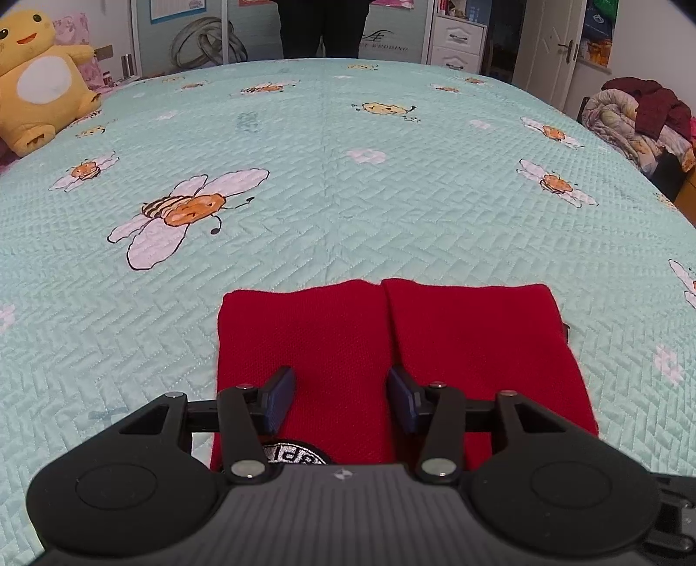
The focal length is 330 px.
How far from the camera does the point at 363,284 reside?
190 millimetres

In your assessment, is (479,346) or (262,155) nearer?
(479,346)

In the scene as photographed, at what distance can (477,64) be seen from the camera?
173.9cm

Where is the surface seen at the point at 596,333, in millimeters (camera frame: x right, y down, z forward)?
(225, 33, 221)

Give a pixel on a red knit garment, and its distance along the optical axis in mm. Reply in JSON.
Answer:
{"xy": [457, 340], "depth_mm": 167}

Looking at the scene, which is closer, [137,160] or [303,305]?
[303,305]

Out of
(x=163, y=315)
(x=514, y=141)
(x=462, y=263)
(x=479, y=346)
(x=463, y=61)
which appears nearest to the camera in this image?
(x=479, y=346)

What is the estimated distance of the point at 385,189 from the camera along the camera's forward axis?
34.7cm

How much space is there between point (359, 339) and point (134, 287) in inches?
8.04

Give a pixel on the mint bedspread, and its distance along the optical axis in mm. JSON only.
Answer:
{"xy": [348, 173], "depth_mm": 369}

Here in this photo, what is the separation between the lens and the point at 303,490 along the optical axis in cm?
5.6

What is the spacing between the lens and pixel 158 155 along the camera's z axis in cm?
41.5

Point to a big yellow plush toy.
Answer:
(39,82)

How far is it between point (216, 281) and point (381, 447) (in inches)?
7.15

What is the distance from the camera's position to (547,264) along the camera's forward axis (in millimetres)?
277

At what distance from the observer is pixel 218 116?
53.0 centimetres

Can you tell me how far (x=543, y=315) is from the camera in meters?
0.182

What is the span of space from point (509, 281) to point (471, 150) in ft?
0.998

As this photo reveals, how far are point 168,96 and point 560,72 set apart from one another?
8.755 ft

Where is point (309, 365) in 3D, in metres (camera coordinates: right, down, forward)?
(-0.016, 0.033, 0.153)
